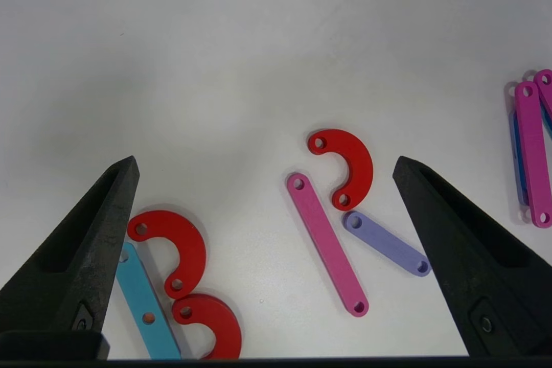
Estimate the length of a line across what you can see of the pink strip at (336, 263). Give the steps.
Actual size ≈ 13.2 cm
Opposite edges: (293, 174), (362, 316)
Apparent size = √((362 - 293)² + (316 - 174)²) = 158 px
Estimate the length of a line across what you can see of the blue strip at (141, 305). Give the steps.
Actual size ≈ 2.1 cm
Opposite edges: (130, 310), (157, 299)
Apparent size = √((157 - 130)² + (310 - 299)²) = 29 px
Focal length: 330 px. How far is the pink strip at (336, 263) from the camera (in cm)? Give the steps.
Depth = focal length × actual size / apparent size = 330 × 13.2 / 158 = 27.6 cm
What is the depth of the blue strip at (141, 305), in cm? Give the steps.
Depth = focal length × actual size / apparent size = 330 × 2.1 / 29 = 23.9 cm
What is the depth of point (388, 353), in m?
0.279
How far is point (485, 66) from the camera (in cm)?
29.4
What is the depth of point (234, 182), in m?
0.264
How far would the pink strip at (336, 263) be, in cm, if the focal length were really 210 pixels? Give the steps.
Depth = focal length × actual size / apparent size = 210 × 13.2 / 158 = 17.5 cm
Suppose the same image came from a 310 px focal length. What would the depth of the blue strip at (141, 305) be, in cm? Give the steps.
Depth = focal length × actual size / apparent size = 310 × 2.1 / 29 = 22.4 cm
